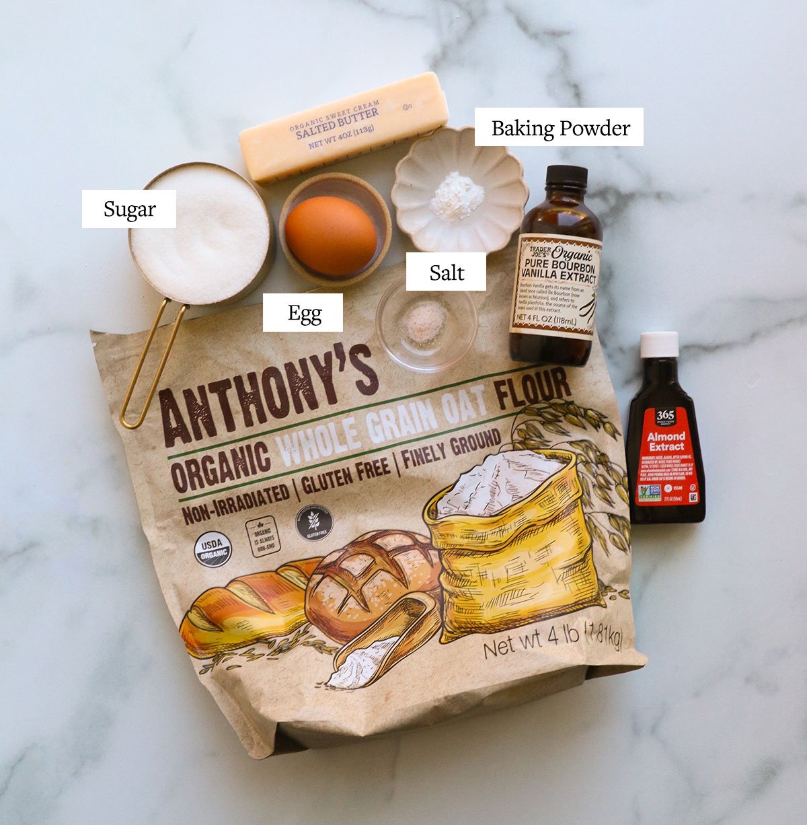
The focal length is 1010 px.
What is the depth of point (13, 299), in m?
0.607
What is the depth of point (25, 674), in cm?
61.5
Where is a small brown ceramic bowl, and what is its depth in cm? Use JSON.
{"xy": [354, 196], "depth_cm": 59.2}
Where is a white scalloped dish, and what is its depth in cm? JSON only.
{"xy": [471, 166], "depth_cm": 58.8}
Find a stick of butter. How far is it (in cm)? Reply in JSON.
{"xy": [344, 128], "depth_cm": 57.4}
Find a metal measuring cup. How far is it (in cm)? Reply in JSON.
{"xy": [178, 295], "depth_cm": 56.4}
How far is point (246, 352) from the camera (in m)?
0.593
